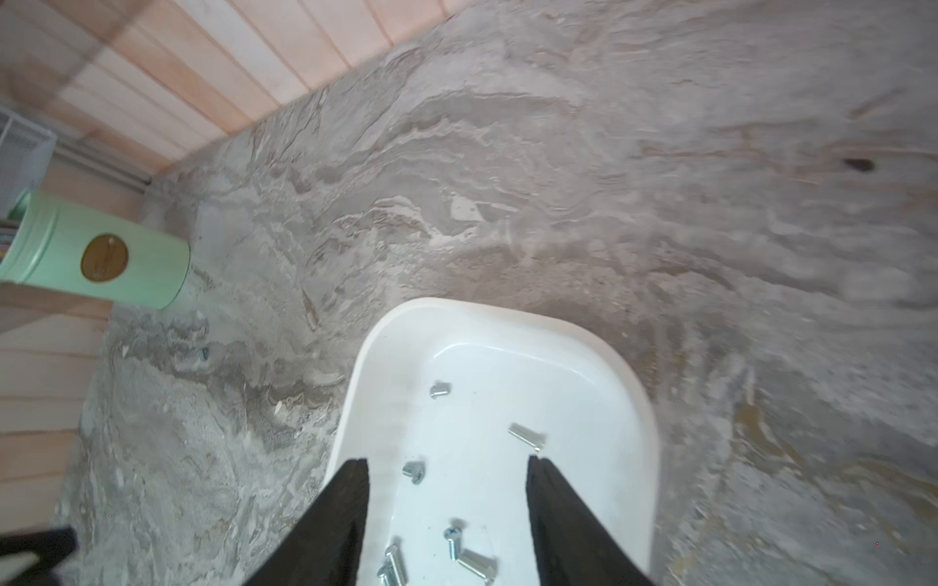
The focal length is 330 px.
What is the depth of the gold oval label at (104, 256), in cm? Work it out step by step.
Actual size ≈ 5.7 cm
Edges: (104, 234), (104, 281)
Apparent size = 281 − 234 = 47 px
Depth = focal length × actual size / apparent size = 330 × 5.7 / 47 = 40.0 cm
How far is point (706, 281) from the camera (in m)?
0.193
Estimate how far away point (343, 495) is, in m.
0.077
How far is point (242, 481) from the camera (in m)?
0.332
